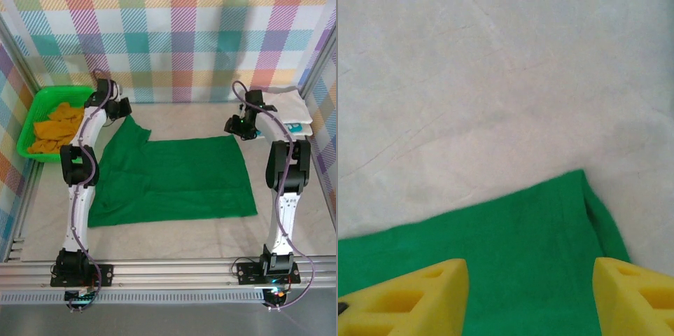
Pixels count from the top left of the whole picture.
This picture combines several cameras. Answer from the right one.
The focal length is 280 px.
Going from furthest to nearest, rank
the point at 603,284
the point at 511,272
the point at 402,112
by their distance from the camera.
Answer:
the point at 402,112 > the point at 511,272 > the point at 603,284

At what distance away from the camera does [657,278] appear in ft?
0.229

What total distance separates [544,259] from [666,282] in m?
0.082

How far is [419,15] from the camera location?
16.7 centimetres

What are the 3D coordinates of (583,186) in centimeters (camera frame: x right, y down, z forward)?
(3.8, 0.9, 13.3)

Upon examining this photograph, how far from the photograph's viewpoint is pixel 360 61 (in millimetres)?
189

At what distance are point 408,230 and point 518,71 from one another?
0.396ft

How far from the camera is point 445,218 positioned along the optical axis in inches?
6.69

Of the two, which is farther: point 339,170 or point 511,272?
point 339,170

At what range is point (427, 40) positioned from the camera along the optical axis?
166 millimetres

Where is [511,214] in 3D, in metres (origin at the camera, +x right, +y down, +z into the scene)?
(0.003, 0.025, 0.151)

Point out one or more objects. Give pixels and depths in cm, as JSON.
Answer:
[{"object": "dark green t-shirt", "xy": [515, 245], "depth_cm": 15.1}]

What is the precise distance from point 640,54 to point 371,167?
0.576 ft

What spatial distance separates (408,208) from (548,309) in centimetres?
10.5

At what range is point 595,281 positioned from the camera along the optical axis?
8.8 cm

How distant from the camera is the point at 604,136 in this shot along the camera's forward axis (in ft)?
0.425

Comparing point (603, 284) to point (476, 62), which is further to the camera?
point (476, 62)

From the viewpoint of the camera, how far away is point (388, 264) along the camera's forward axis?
19.2 cm
